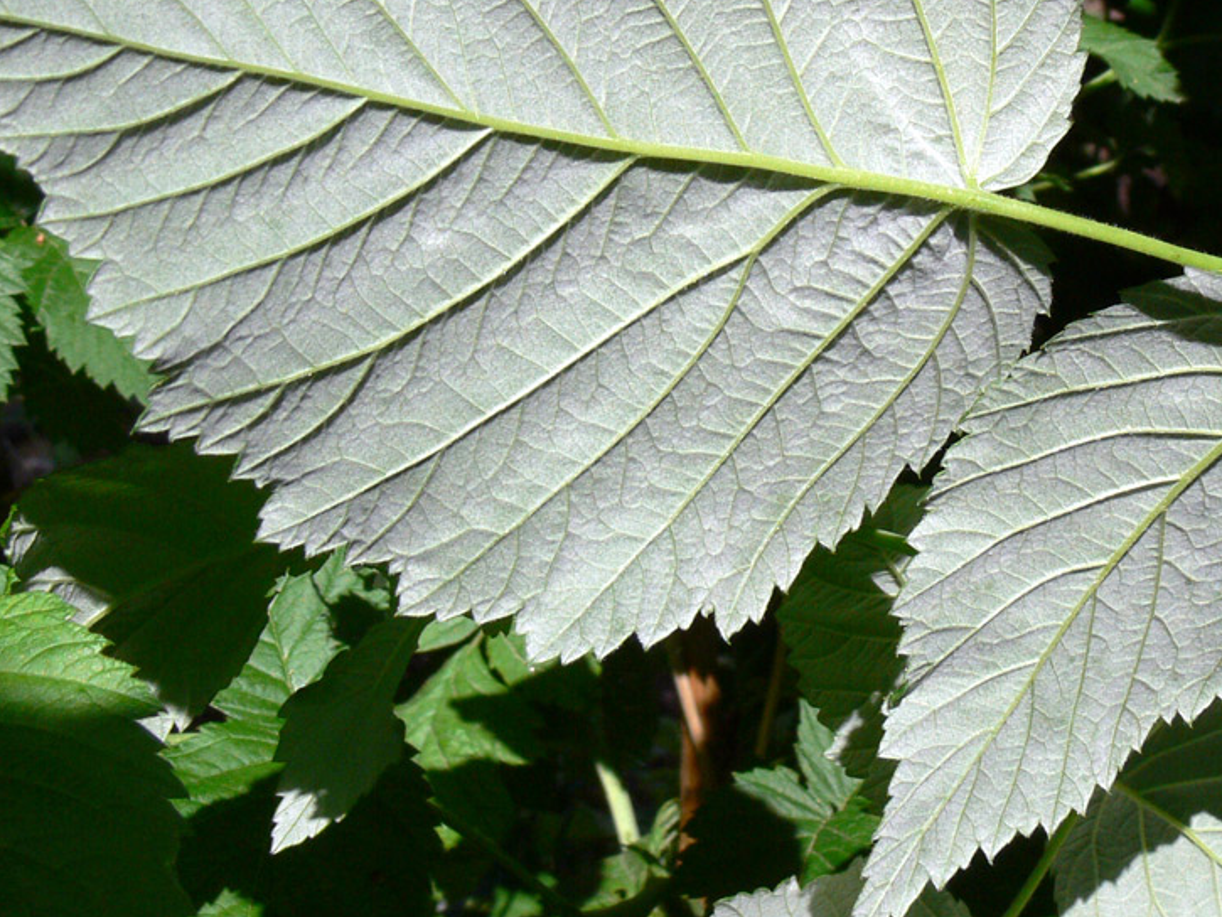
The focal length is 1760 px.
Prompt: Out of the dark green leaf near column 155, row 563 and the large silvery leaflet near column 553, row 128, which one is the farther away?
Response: Probably the dark green leaf.

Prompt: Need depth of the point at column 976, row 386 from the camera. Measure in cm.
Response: Looks like 12.5 centimetres.

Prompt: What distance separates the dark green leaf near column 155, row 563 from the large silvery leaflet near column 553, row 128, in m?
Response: It's about 0.073 metres.

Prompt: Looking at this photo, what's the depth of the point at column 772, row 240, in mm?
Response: It's about 123 millimetres away.

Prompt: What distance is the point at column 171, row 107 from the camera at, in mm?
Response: Approximately 113 millimetres.

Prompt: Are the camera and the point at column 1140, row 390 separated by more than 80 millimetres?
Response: Yes

